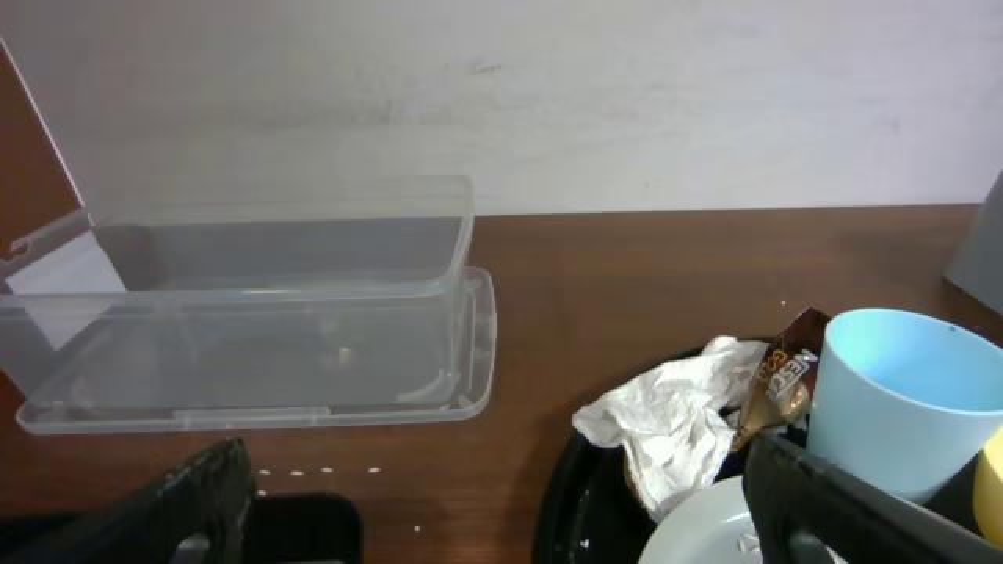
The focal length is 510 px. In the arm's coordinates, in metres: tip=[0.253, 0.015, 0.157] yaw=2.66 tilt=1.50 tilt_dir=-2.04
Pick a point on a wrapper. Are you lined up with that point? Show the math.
Wrapper: pixel (674, 423)
Where the gripper would land, going straight down: below the image
Offset right in the image ~ 0.087 m
Offset up in the image ~ 0.132 m
Image right, in the arm's axes = (cos(yaw), sin(yaw)) = (cos(2.66), sin(2.66)) = (-0.886, 0.463)
Image up, in the arm's axes = (-sin(yaw), cos(yaw)) = (-0.463, -0.886)
Move = offset right * image right + offset up * image up = 0.087 * (-0.886, 0.463) + 0.132 * (-0.463, -0.886) = (-0.138, -0.077) m
New position = tip + move = (0.253, 0.015) + (-0.138, -0.077) = (0.115, -0.062) m
Distance to move = sqrt((-0.138)**2 + (-0.077)**2) = 0.158 m
Lined up (within 0.02 m)? 0.158 >= 0.02, so no
